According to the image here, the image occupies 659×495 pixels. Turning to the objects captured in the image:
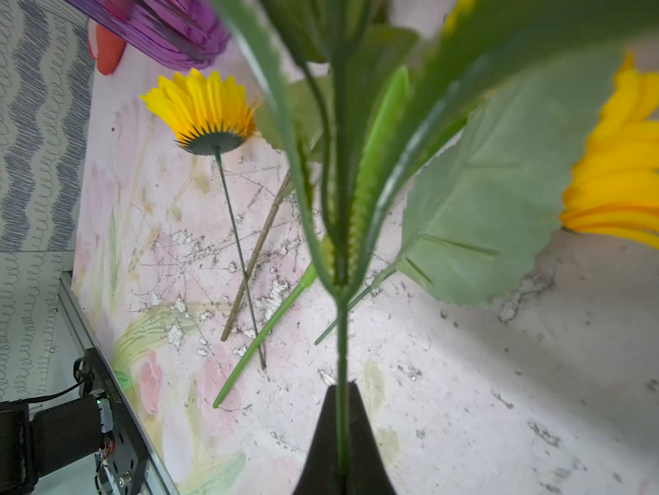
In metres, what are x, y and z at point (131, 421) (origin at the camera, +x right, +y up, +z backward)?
(-0.233, -0.191, -0.337)

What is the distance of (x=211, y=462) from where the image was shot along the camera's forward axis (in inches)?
9.55

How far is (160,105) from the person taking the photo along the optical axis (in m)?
0.169

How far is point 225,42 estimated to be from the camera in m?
0.221

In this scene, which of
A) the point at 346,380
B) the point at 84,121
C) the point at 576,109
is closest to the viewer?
the point at 576,109

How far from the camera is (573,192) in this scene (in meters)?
0.067

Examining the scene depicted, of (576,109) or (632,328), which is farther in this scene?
(632,328)

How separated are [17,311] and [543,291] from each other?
757mm

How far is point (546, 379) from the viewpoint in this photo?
0.106 m

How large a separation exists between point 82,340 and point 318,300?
19.16 inches

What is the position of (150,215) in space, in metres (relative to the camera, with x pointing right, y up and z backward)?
(-0.197, 0.033, -0.312)

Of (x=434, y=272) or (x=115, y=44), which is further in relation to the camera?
(x=115, y=44)

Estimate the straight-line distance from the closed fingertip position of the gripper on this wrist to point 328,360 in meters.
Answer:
0.074

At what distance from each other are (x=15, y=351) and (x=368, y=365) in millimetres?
714

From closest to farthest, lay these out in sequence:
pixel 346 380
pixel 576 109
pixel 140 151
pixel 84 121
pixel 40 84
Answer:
pixel 576 109, pixel 346 380, pixel 140 151, pixel 40 84, pixel 84 121

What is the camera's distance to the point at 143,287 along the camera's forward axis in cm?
32.3

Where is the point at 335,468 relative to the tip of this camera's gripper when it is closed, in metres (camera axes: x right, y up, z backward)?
(-0.002, 0.003, 0.033)

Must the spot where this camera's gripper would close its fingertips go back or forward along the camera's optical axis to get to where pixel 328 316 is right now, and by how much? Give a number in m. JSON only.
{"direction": "forward", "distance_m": 0.072}

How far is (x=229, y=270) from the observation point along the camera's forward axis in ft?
0.745

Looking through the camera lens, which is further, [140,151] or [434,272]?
[140,151]

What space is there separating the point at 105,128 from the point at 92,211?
0.398ft

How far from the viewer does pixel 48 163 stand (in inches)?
18.37

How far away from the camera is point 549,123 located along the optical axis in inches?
2.57

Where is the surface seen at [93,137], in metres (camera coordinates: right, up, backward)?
(-0.357, 0.156, -0.427)

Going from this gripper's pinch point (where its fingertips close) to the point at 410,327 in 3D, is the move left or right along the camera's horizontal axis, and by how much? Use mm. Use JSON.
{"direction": "right", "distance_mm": 37}

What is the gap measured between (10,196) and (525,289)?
26.68 inches

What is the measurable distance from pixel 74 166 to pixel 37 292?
0.225m
